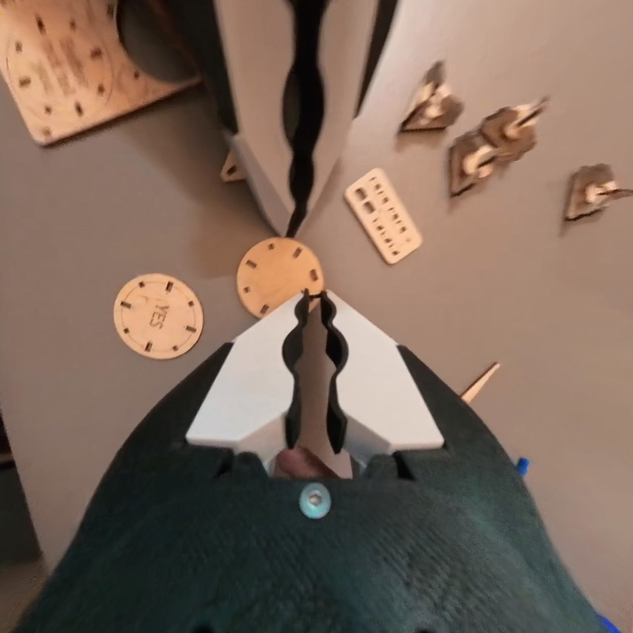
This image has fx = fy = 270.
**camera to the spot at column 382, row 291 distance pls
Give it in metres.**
0.173 m

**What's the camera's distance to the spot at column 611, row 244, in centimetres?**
17.6 cm

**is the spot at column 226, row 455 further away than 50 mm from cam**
Yes

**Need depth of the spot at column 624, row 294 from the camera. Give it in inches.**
7.2 in

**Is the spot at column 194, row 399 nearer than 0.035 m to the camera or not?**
No

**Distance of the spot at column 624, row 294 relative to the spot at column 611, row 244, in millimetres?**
37 mm

